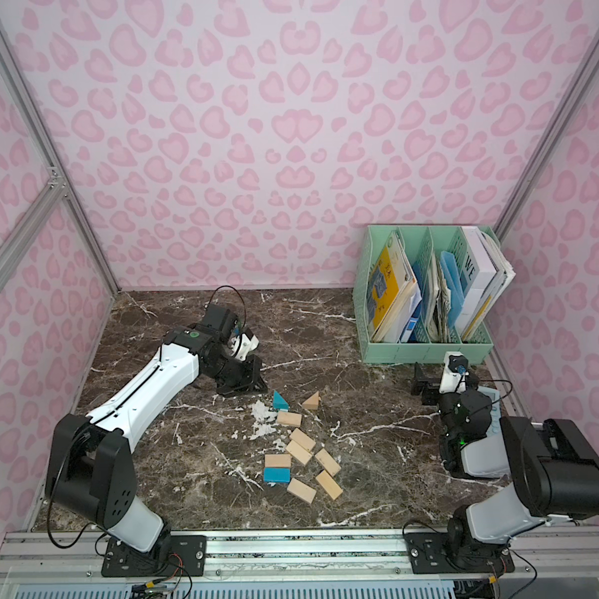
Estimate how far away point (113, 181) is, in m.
0.991
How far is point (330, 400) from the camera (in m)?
0.976
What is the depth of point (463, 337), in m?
1.073
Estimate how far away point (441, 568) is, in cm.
73.1
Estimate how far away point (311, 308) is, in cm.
118.0
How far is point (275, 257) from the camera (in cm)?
119.2
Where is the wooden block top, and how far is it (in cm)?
(284, 418), 93.4 cm
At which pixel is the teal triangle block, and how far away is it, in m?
(280, 403), 0.949 m
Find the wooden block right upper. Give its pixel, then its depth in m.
(325, 458), 0.869 m
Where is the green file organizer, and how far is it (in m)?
(429, 294), 0.933 m
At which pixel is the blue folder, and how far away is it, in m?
(451, 275), 0.911 m
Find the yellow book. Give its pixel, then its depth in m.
(391, 278), 0.986 m
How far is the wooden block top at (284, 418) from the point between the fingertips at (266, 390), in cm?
15.2
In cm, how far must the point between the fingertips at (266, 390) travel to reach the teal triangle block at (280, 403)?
14.4
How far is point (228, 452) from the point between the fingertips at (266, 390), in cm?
19.7
